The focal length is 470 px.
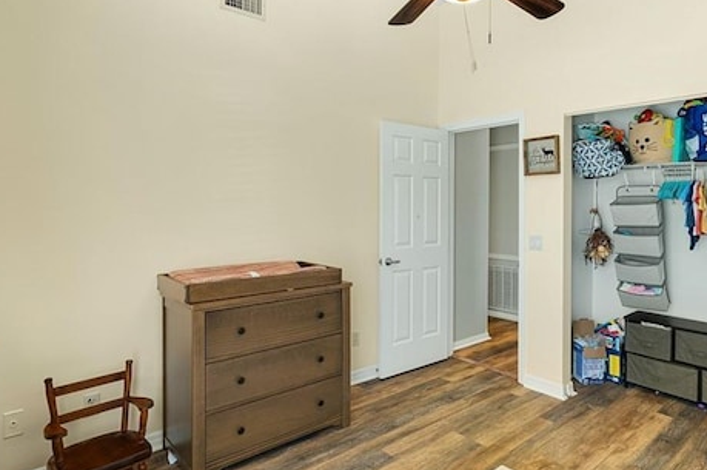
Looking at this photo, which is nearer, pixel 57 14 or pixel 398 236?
pixel 57 14

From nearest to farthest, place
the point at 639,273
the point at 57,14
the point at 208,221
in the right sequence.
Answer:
1. the point at 57,14
2. the point at 208,221
3. the point at 639,273

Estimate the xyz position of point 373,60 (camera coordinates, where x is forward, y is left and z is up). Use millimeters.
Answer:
(3874, -179, 1474)

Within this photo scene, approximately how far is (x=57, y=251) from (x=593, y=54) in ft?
12.0

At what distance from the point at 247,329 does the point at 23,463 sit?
1263 mm

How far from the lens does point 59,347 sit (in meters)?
2.69

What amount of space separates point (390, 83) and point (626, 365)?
305 cm

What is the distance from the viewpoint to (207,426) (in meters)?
2.64

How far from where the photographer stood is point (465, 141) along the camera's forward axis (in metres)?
4.76

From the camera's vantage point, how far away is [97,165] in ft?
8.96

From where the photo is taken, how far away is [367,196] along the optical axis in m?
3.89

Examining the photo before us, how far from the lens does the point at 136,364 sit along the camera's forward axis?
2.94 m

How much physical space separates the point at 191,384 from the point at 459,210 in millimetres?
3050

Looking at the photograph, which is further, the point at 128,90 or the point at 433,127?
the point at 433,127

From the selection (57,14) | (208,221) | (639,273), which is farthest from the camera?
(639,273)

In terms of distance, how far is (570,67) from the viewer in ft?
11.0

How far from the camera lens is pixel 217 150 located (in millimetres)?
3121

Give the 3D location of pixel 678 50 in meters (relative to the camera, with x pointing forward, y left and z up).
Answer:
(2.82, -2.15, 1.22)

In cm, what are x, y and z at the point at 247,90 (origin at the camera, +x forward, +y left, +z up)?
(322, 71, 99)

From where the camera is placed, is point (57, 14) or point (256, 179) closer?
point (57, 14)

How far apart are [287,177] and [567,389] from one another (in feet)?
8.77

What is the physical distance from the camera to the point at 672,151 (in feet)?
11.3

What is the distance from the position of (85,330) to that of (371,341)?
81.6 inches
